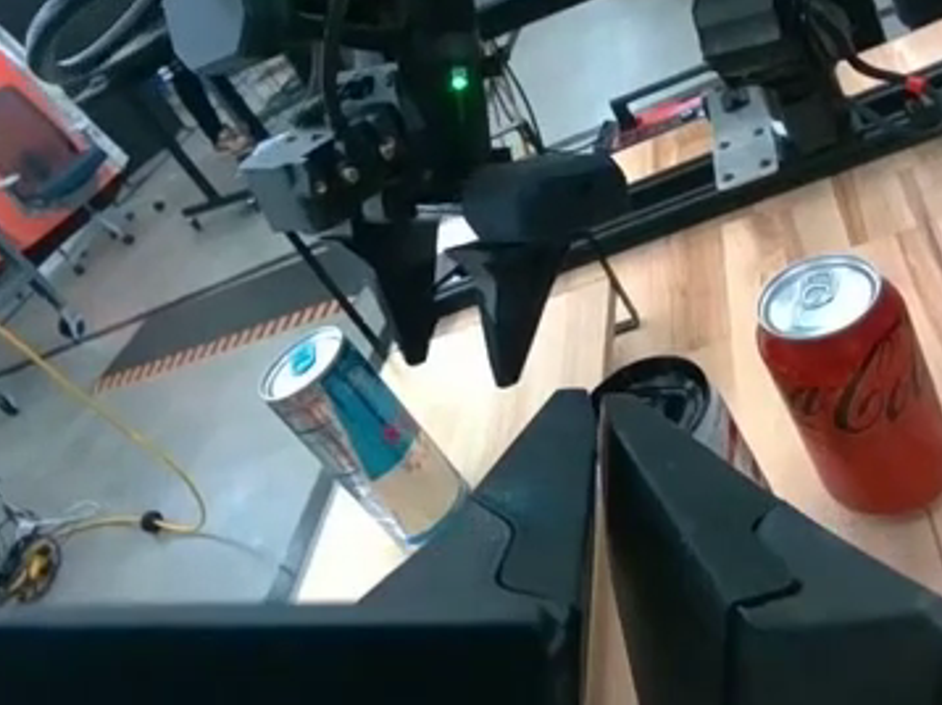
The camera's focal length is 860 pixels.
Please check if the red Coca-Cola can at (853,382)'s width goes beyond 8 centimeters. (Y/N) N.
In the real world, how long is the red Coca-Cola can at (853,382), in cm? Around 13.1 centimeters.
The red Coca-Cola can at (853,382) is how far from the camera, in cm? Around 36.1 centimeters.
